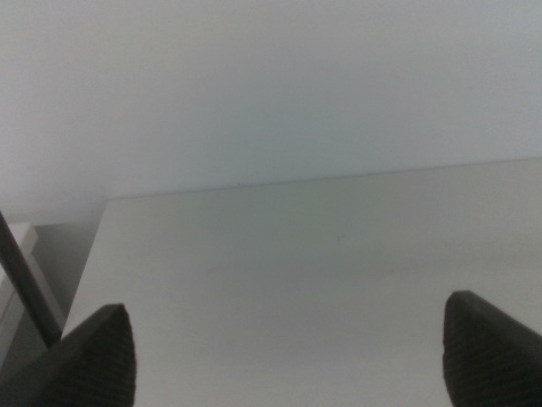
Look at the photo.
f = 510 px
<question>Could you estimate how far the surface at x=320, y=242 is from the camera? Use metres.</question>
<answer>around 0.574 m</answer>
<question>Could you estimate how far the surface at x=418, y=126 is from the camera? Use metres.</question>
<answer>around 0.624 m</answer>
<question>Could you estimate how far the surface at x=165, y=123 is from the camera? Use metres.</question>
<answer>around 0.623 m</answer>
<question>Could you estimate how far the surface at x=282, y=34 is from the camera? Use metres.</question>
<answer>around 0.564 m</answer>
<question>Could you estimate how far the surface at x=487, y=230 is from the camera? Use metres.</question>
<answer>around 0.568 m</answer>
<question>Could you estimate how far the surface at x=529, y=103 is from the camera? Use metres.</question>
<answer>around 0.610 m</answer>
